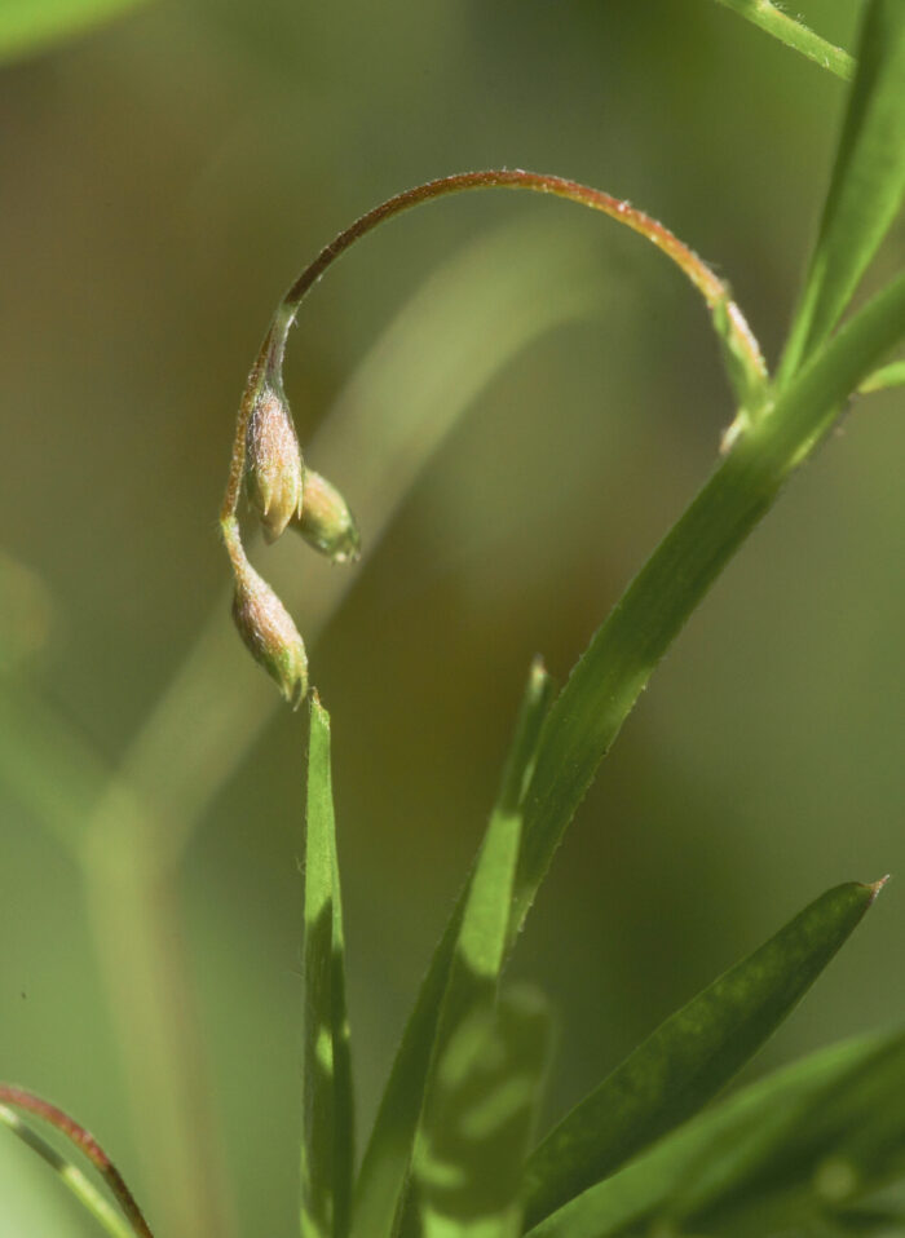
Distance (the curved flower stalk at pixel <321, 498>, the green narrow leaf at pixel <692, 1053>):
1.9cm
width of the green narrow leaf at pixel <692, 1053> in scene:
0.2cm
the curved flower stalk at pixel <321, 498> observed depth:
6.1cm
